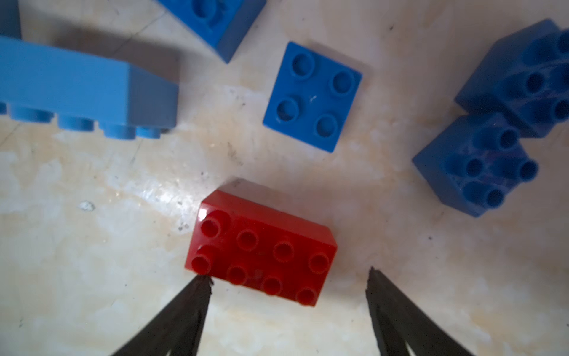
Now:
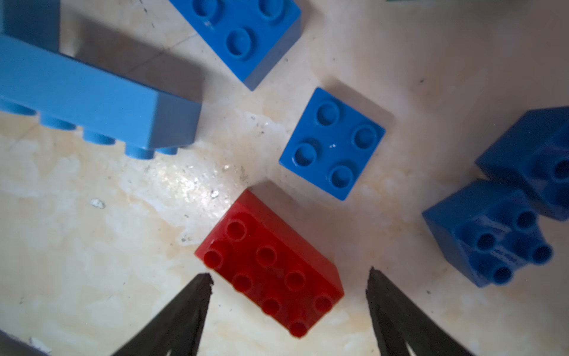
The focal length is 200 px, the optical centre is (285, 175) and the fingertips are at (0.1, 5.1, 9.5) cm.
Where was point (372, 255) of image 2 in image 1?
[370, 210]
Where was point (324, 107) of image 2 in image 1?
[299, 58]
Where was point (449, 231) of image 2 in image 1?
[439, 168]
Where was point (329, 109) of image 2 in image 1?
[303, 59]
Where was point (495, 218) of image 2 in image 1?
[480, 145]
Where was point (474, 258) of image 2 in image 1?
[466, 188]
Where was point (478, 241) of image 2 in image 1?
[467, 167]
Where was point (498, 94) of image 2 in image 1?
[465, 30]
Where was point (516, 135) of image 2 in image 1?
[488, 64]
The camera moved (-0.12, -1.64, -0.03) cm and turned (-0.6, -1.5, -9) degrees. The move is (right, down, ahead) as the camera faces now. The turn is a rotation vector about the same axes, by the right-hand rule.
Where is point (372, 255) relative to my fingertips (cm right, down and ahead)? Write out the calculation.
In image 1: (370, 210)
Lens distortion: small
Without the rotation = (370, 210) rotated by (0.6, 1.5, 9) degrees = (370, 222)
Shift in y = 222 - 255 = -33 px
Pixels from centre = 222 - 175 = 47 px
Depth = (focal length * move down - pixels from centre * move ahead) / shift = (200 * (-1.64) - 47 * (-0.03)) / (-33) = (-328 - (-1.41)) / (-33) = -326.59 / (-33) = 9.9 cm
Right of the camera: about 4.3 cm
Down from the camera: about 3.7 cm
From the fingertips = (right, down, depth) - fingertips = (4.3, 3.7, 9.9) - (0.1, 5.1, 9.5) = (4.2, -1.4, 0.4) cm
Would closing now pinch that exact spot? maybe
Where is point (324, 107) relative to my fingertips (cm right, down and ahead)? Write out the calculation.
In image 1: (299, 58)
Lens distortion: small
Without the rotation = (299, 58) rotated by (0.6, 1.5, 9) degrees = (323, 59)
Shift in y = 59 - 107 = -48 px
Pixels from centre = 59 - 175 = -116 px
Depth = (focal length * move down - pixels from centre * move ahead) / shift = (200 * (-1.64) - (-116) * (-0.03)) / (-48) = (-328 - 3.48) / (-48) = -331.48 / (-48) = 6.9 cm
Right of the camera: about 1.3 cm
Down from the camera: about -2.2 cm
From the fingertips = (right, down, depth) - fingertips = (1.3, -2.2, 6.9) - (0.1, 5.1, 9.5) = (1.2, -7.3, -2.6) cm
Would closing now pinch that exact spot? no
